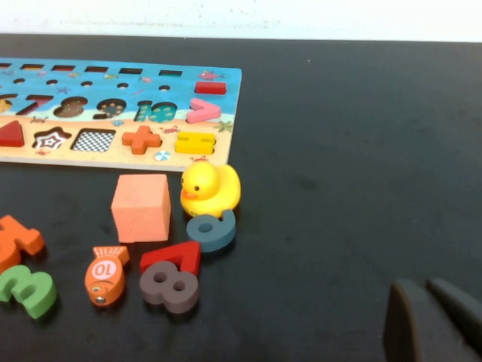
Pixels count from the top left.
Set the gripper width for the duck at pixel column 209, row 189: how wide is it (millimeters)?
38mm.
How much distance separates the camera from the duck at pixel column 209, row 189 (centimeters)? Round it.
28cm.
